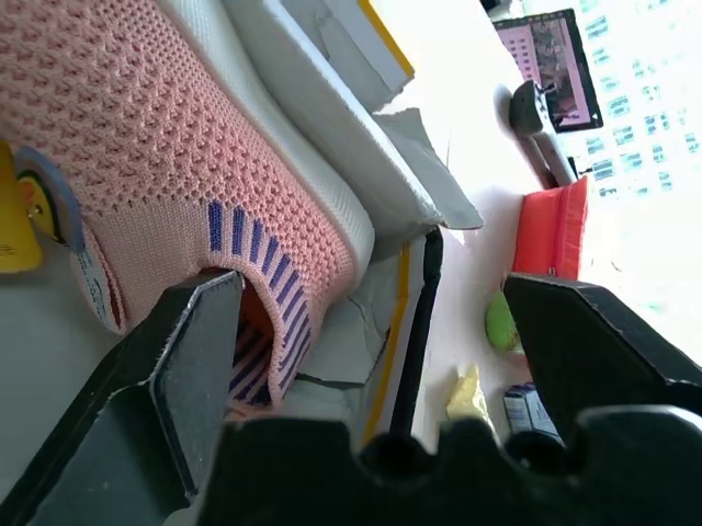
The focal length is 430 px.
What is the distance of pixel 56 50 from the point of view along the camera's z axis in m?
0.094

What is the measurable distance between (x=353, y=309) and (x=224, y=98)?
89 mm

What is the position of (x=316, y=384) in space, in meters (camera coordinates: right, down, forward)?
(-0.010, 0.043, 0.153)

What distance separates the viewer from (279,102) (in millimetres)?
149

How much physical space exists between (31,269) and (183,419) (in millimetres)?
68

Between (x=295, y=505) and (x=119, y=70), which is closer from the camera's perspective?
(x=295, y=505)

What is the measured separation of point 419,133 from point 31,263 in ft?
0.538

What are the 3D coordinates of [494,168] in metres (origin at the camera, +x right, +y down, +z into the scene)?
(0.146, -0.093, 0.424)

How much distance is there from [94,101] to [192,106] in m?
0.023

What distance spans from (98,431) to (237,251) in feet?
0.173

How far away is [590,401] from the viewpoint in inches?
2.70

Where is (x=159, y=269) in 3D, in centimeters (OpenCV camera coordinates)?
(-4.3, 0.1, 9.9)

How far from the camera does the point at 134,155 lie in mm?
102

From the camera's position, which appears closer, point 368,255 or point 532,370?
point 532,370

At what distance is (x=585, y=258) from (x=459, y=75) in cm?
21.0

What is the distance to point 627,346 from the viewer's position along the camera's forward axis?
6.2cm

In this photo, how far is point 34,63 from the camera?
0.094 meters

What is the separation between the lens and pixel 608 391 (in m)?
0.065

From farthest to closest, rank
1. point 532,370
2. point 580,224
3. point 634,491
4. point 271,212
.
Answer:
point 580,224, point 271,212, point 532,370, point 634,491

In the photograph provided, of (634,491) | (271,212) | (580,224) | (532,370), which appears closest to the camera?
(634,491)

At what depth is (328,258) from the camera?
13.9 cm

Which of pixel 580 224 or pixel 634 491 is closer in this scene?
pixel 634 491

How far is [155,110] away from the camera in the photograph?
104 mm
